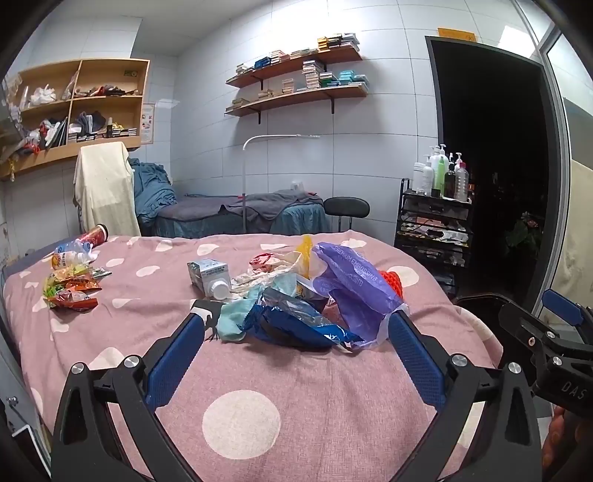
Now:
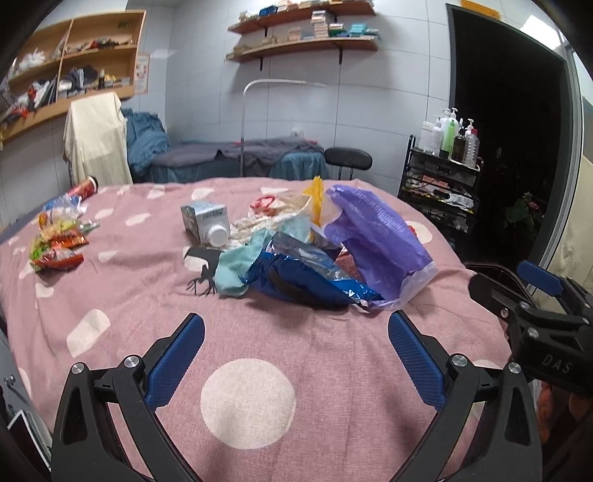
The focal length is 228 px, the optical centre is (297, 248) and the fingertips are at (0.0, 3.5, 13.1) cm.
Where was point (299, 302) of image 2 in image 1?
[288, 346]
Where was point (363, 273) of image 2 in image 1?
[346, 318]
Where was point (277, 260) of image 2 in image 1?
[265, 311]
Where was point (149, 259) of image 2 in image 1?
[160, 308]
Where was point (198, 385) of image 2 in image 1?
[201, 410]
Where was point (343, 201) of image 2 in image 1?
[325, 257]
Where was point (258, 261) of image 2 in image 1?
[251, 312]
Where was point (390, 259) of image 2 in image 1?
[368, 305]
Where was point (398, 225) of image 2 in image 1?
[371, 275]
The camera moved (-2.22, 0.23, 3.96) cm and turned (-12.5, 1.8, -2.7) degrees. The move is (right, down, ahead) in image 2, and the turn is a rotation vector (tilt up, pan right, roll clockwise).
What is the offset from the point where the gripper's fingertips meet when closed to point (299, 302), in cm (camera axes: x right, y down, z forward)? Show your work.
Match in image 1: (288, 346)
Lens distortion: small
Corrected for the turn = (288, 346) rotated by (12.5, -1.8, 2.7) degrees = (278, 291)
Disparity in x = 278 - 299 = -21 px
Pixels from centre = 278 - 297 = -19 px
Depth = (focal length · move right - pixels from centre · move ahead) / disparity = (228 · (-2.22) - (-19) · 3.96) / (-21) = (-506.16 - (-75.24)) / (-21) = -430.92 / (-21) = 20.5 cm
Right of the camera = (x - centre x) · depth / focal length = (299 - 297) · 20.5 / 228 = 0.2 cm
Down from the camera = (y - centre y) · depth / focal length = (302 - 248) · 20.5 / 228 = 4.9 cm
From the fingertips = (right, down, depth) - fingertips = (0.2, 4.9, 20.5) - (0.0, 3.5, 13.1) = (0.2, 1.4, 7.4) cm
Between the fingers? no
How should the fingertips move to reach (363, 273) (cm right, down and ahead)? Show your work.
Match in image 1: (346, 318)
Lens distortion: small
Corrected for the turn = (346, 318) rotated by (12.5, -1.8, 2.7) degrees = (335, 268)
Disparity in x = 335 - 363 = -28 px
Pixels from centre = 335 - 297 = 38 px
Depth = (focal length · move right - pixels from centre · move ahead) / disparity = (228 · (-2.22) - 38 · 3.96) / (-28) = (-506.16 - 150.48) / (-28) = -656.64 / (-28) = 23.5 cm
Right of the camera ≈ 7.0 cm
Down from the camera ≈ 2.6 cm
From the fingertips = (right, down, depth) - fingertips = (7.0, 2.6, 23.5) - (0.0, 3.5, 13.1) = (7.0, -0.9, 10.4) cm
Between the fingers? no
